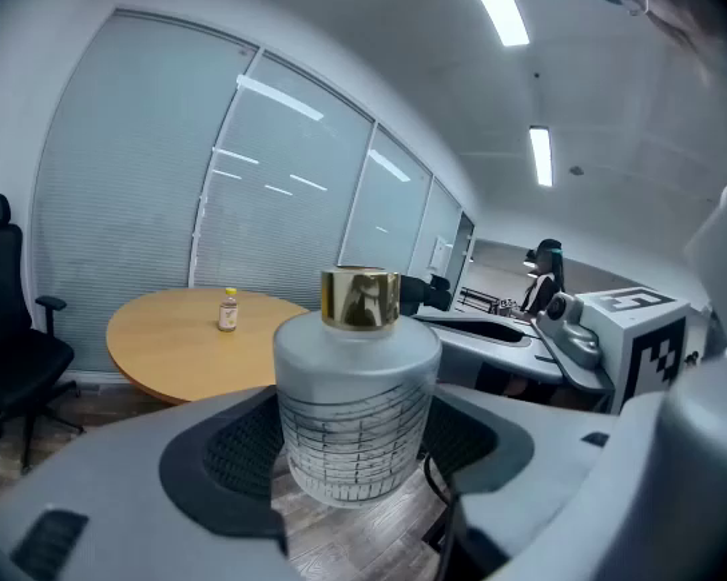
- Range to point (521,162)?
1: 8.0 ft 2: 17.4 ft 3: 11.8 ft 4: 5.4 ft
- 1
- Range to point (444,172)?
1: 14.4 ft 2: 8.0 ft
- 2
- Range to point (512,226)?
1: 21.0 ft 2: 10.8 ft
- 2
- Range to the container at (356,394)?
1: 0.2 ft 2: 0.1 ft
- 1
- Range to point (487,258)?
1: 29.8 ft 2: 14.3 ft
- 2
